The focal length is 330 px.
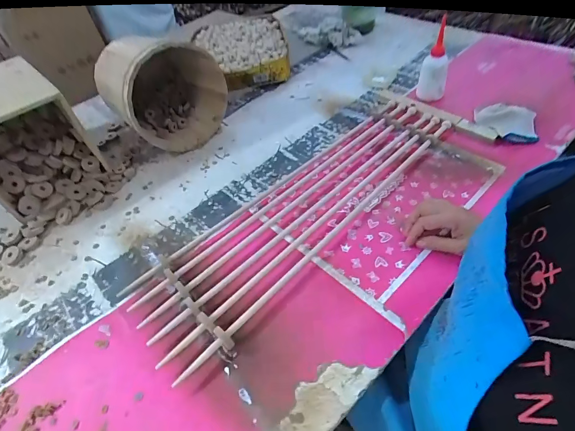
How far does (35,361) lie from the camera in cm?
48.3

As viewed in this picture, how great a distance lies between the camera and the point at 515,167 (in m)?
0.611

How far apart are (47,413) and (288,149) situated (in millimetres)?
598

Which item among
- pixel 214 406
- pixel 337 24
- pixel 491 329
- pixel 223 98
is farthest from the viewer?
pixel 337 24

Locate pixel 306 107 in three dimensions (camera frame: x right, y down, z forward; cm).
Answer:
(5.2, -30.3, 93.5)

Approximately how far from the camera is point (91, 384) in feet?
1.492

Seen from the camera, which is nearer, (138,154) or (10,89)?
(10,89)

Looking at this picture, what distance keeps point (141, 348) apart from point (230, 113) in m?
0.606

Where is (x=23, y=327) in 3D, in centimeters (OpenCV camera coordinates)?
(-41.6, 17.6, 52.4)

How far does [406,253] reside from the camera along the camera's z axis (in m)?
0.533

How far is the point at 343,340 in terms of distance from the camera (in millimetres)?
460

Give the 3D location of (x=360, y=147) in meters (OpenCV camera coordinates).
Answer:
(0.153, -0.143, 0.699)

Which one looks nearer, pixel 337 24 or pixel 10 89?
pixel 10 89

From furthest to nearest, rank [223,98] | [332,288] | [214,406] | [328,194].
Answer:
1. [223,98]
2. [328,194]
3. [332,288]
4. [214,406]

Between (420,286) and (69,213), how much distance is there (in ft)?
2.189

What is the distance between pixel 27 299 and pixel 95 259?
117mm

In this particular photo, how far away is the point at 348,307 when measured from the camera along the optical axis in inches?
19.51

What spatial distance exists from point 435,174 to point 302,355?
422 millimetres

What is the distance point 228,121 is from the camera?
84.8 cm

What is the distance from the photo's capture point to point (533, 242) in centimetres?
26.5

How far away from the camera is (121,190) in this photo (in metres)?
0.716

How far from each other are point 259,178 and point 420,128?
0.357 meters

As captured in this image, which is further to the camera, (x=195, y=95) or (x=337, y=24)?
(x=337, y=24)
